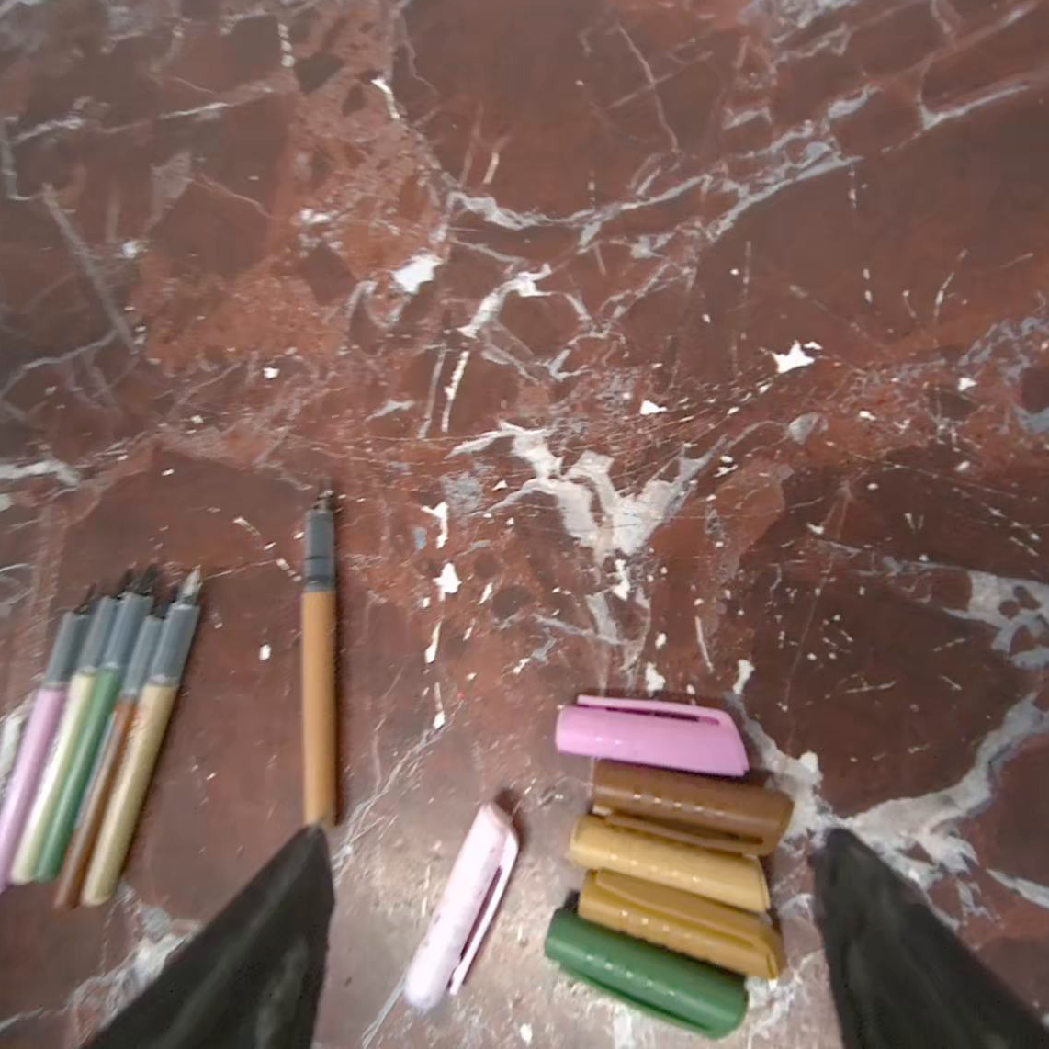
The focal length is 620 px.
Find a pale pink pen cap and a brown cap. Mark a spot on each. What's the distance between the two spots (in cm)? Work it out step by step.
Pale pink pen cap: pixel (653, 733), depth ≈ 19.1 cm
Brown cap: pixel (714, 813), depth ≈ 18.0 cm
Difference in the image plane ≈ 2.4 cm
Depth difference = 19.1 - 18.0 = 1.1 cm
Straight-line distance = √(difference in the image plane² + depth difference²) = √(2.4² + 1.1²) = 2.6 cm
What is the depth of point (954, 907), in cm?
16.9
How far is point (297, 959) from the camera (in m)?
0.08
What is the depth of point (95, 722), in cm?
25.5
